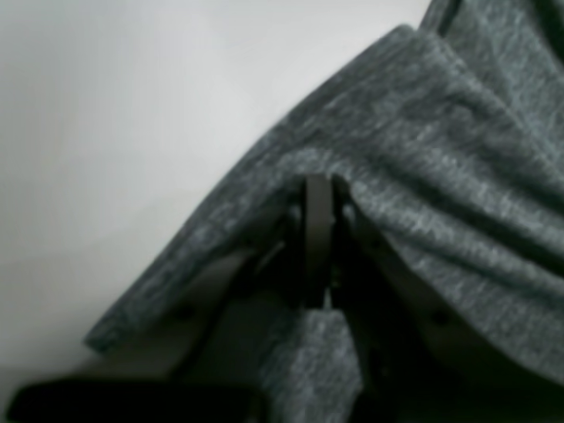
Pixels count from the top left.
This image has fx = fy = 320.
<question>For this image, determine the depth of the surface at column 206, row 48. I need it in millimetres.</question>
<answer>about 113 mm</answer>
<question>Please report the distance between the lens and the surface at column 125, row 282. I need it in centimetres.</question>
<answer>about 11.0 cm</answer>
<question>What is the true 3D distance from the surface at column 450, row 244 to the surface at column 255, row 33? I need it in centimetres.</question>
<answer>about 11.0 cm</answer>
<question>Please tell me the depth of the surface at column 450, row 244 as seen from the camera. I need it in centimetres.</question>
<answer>about 12.6 cm</answer>
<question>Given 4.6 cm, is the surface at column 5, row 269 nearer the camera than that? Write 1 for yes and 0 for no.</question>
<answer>0</answer>
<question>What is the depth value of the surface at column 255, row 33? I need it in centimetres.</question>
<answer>about 11.6 cm</answer>
